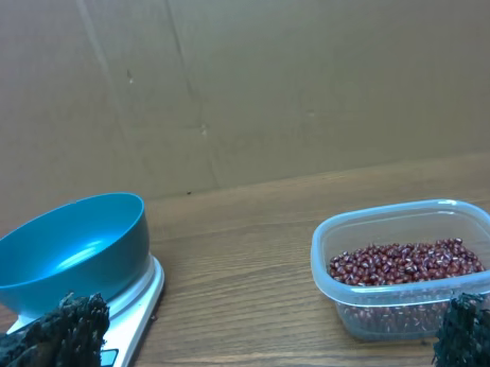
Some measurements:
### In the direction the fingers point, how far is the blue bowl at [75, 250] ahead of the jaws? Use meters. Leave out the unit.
0.284

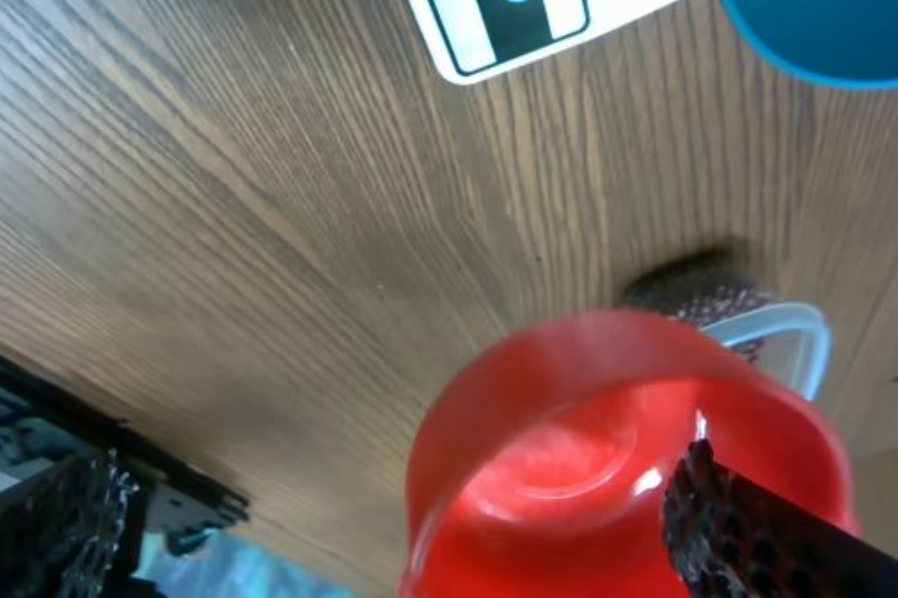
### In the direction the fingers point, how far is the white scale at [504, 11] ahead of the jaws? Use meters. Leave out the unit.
0.175

